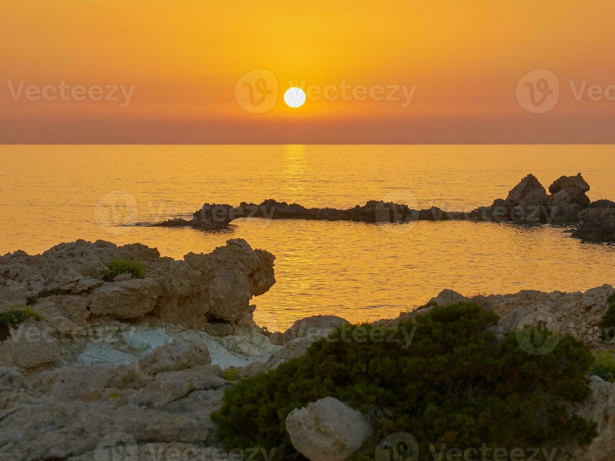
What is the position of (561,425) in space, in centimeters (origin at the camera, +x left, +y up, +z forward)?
(-270, -208, 757)

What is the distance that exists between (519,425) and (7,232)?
244ft

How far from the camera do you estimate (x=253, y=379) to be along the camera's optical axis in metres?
8.91

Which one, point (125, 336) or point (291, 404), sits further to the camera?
point (125, 336)

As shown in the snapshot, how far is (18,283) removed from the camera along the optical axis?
663 inches

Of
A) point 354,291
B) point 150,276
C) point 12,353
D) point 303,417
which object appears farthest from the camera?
point 354,291

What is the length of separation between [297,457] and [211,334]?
1187 cm

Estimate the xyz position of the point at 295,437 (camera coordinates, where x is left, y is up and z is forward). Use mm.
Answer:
(122, -2165, 7371)

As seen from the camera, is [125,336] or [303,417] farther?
[125,336]

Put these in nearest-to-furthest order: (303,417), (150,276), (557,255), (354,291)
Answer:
(303,417), (150,276), (354,291), (557,255)

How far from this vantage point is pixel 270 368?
9.53 metres

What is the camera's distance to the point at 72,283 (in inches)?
669

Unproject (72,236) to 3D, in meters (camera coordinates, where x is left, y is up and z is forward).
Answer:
(25.06, -0.60, 74.69)

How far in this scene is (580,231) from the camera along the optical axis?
7619cm

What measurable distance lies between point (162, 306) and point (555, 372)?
12.3m

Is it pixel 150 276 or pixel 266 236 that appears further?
pixel 266 236

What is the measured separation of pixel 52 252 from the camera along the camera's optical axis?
729 inches

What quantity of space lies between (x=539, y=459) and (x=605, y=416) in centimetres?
101

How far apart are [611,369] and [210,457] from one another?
7308 mm

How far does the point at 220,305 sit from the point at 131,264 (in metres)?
2.74

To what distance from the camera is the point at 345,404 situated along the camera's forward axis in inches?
300

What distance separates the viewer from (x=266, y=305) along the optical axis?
37.9m

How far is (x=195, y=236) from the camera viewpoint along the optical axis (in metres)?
78.5
